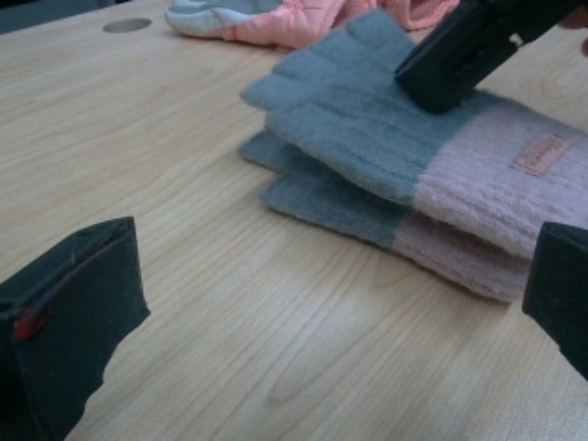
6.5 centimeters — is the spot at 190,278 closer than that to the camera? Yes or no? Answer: No.
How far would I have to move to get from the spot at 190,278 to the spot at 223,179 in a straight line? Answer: Just about 67 millimeters.
